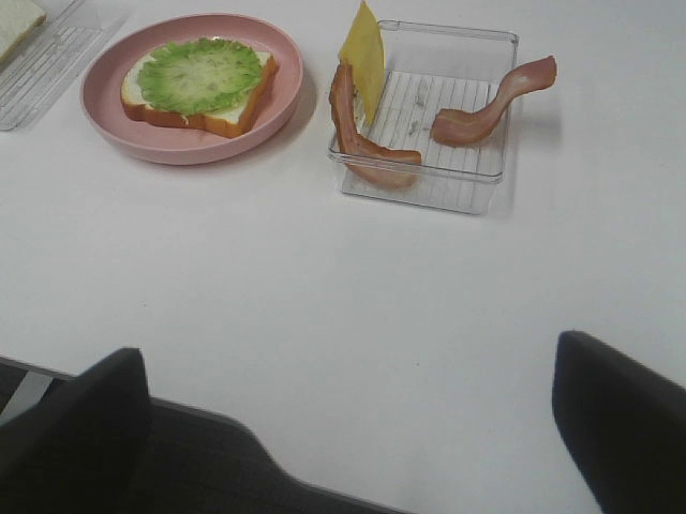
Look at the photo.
### Moving the slice toward the cheese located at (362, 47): is that a move to the left or to the right in this view?
right

### Imagine someone sliding the bread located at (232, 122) over to the cheese. Right or left, in the image?
right

### In the picture, is the cheese further left or further right than the plate located at (144, 141)?
right

